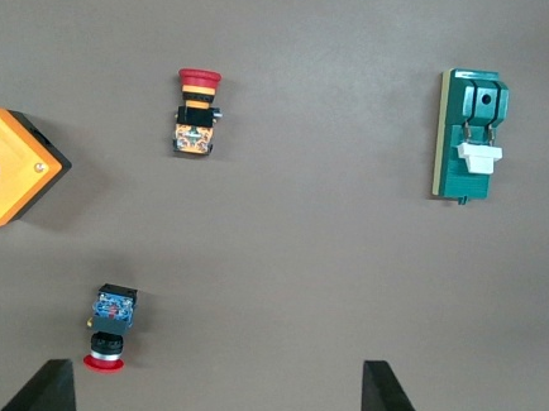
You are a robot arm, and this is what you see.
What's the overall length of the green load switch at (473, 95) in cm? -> 12.3cm
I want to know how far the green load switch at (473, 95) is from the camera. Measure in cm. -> 43.1cm
